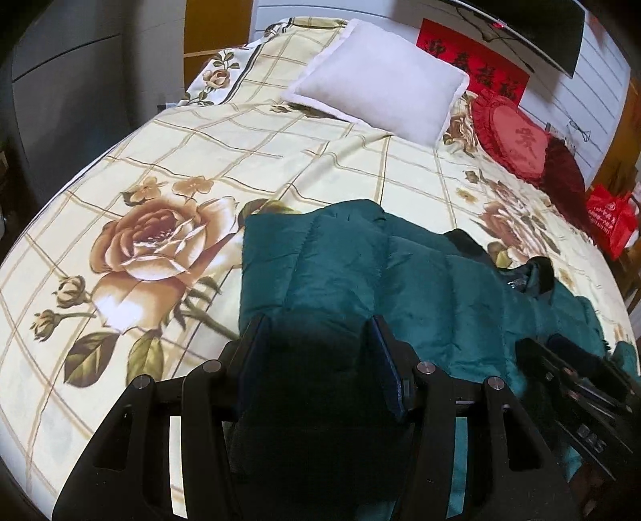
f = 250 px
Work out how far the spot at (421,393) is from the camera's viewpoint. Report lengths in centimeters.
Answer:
6.7 centimeters.
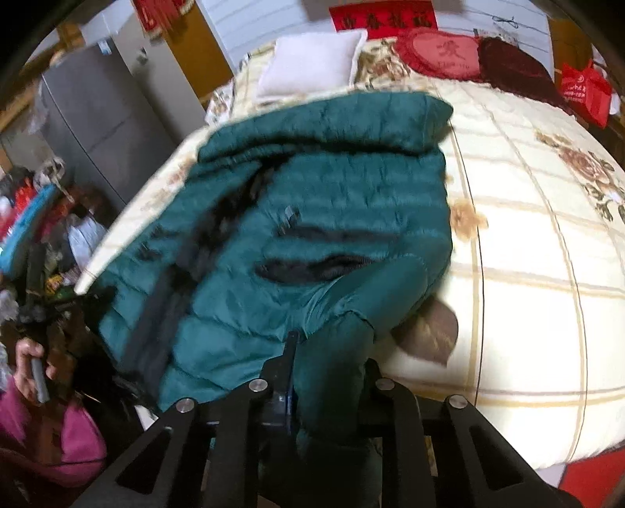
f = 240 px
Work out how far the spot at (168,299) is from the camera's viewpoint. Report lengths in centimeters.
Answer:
20.6 centimeters.
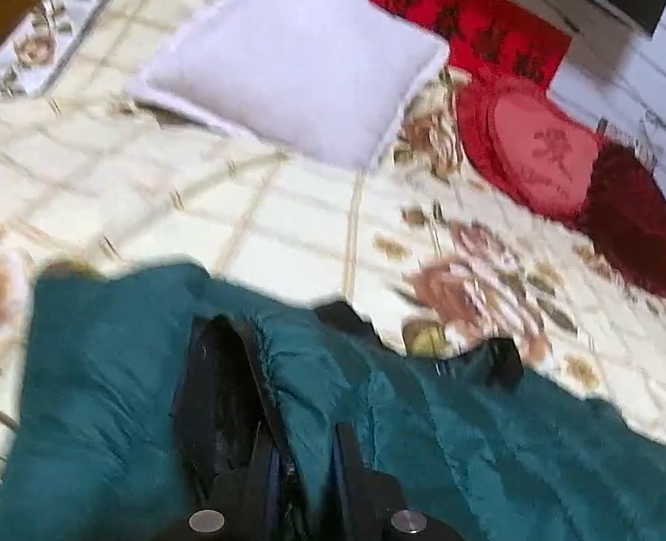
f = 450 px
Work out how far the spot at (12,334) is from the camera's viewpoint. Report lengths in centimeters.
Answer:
23.4 centimeters.
